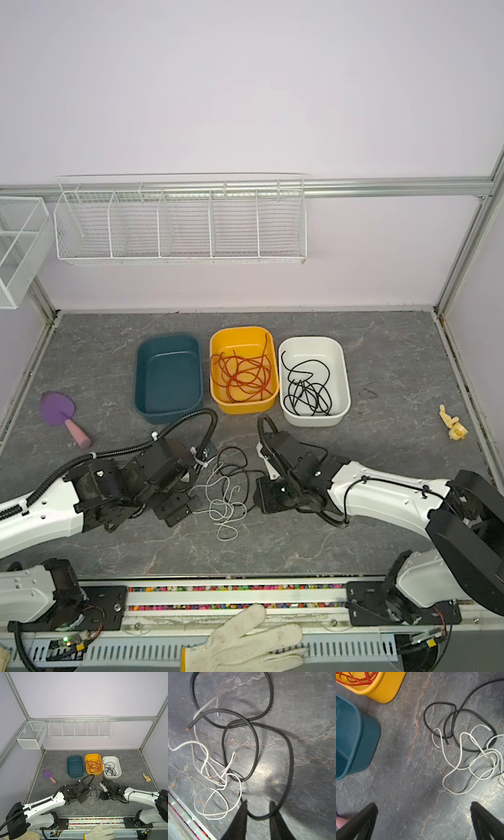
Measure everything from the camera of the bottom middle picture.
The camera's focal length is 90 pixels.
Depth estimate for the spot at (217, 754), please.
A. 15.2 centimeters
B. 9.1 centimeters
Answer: A
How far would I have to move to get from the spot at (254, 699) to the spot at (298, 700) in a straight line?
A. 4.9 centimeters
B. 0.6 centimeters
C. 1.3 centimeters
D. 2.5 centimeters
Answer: A
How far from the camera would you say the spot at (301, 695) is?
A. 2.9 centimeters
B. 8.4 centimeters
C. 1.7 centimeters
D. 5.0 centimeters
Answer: B
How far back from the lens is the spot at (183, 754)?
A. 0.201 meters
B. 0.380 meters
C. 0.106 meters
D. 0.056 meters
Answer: A
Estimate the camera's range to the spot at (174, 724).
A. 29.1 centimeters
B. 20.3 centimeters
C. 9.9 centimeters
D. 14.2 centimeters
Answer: B
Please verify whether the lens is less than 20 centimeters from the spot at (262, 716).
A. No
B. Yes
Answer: B
